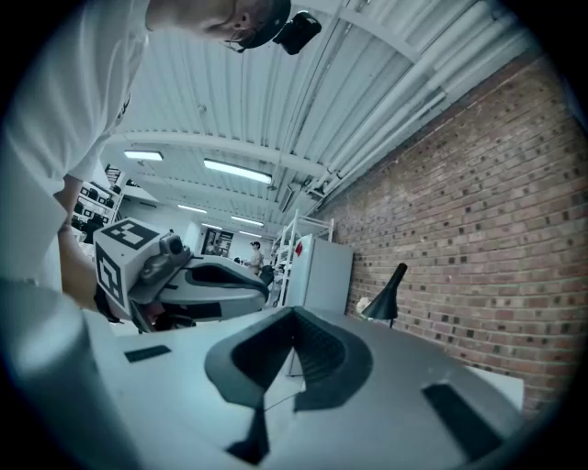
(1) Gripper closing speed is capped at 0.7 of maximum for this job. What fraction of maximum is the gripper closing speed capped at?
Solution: The gripper closing speed is capped at 0.7 of maximum.
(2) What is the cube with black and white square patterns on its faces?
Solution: It is a cube of fiducial markers, the kind used for visual tracking.
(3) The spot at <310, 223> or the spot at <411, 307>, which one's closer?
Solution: the spot at <411, 307>
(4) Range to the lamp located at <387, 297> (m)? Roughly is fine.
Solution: approximately 0.5 meters
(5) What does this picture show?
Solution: It is a fisheye view of a workshop-like room with a brick wall and a white ribbed ceiling, with gripper fingers in the foreground and a person in a white top at the left.
